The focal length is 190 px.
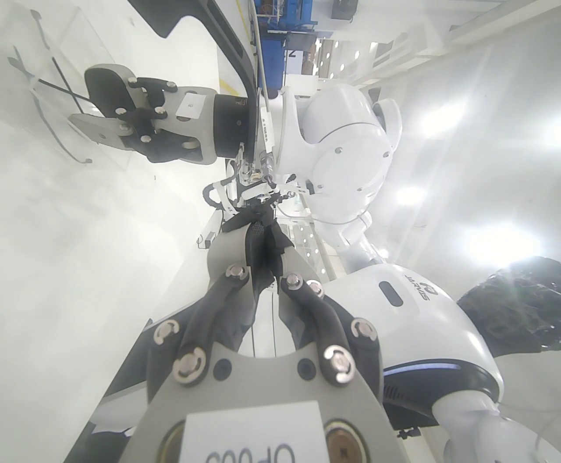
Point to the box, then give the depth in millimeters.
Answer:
[48, 57], 174 millimeters

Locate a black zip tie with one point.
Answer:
(239, 221)

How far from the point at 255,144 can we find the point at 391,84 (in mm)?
6740

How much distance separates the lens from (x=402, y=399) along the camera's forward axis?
0.37m

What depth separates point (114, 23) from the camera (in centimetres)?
24.3

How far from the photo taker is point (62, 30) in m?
0.18

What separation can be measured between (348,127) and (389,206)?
5.78 m

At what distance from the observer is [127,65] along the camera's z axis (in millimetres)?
267

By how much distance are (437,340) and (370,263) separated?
0.26 meters

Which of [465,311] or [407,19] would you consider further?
[407,19]

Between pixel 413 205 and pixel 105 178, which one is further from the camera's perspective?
pixel 413 205

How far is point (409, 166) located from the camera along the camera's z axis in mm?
4594

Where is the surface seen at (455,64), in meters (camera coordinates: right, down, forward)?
(3.562, -3.164, 3.746)

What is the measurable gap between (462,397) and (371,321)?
16.1 centimetres

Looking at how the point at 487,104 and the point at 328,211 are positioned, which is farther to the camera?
the point at 487,104

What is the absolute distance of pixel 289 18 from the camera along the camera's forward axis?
4037mm

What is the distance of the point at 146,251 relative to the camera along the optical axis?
12.71 inches

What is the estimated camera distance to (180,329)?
7.4cm

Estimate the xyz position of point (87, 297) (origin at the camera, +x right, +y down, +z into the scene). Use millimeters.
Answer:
(-206, 77, 221)
